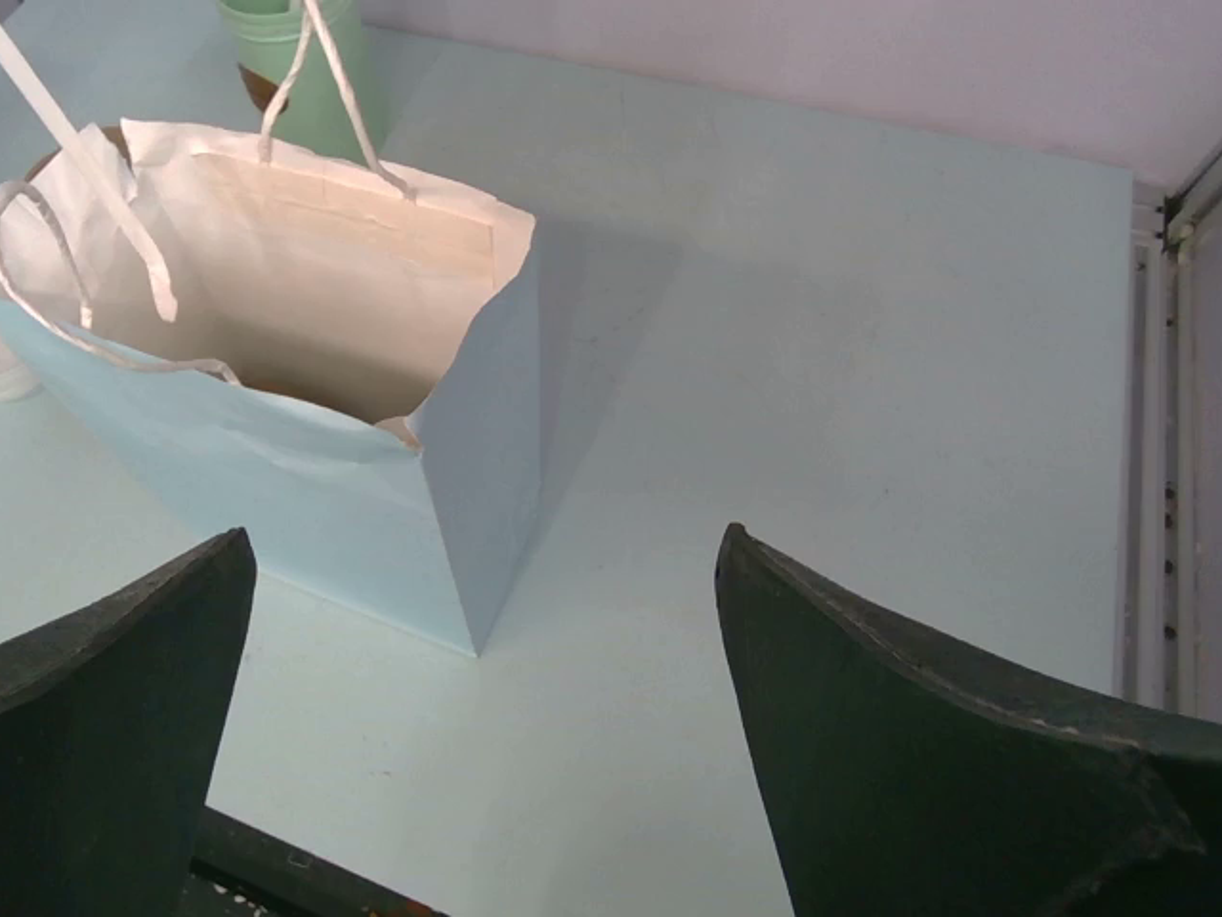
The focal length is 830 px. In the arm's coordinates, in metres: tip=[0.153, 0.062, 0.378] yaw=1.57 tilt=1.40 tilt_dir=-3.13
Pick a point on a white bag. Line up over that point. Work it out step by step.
White bag: pixel (350, 329)
Spot straight below the gripper: (537, 798)
Offset right in the image ≈ -0.094 m
Offset up in the image ≈ 0.231 m
Image right, in the arm's axes = (cos(yaw), sin(yaw)) = (cos(1.57), sin(1.57)) = (0.001, 1.000)
Image up, in the arm's axes = (-sin(yaw), cos(yaw)) = (-1.000, 0.001)
Move = offset right × image right + offset up × image up = -0.094 × (0.001, 1.000) + 0.231 × (-1.000, 0.001) = (-0.231, -0.094) m
New position = tip + move = (0.153, 0.062) + (-0.231, -0.094) = (-0.078, -0.032) m
Length of the move = √((-0.231)² + (-0.094)²) = 0.249 m
Lined up to begin with (within 0.02 m)? 0.249 ≥ 0.02, so no
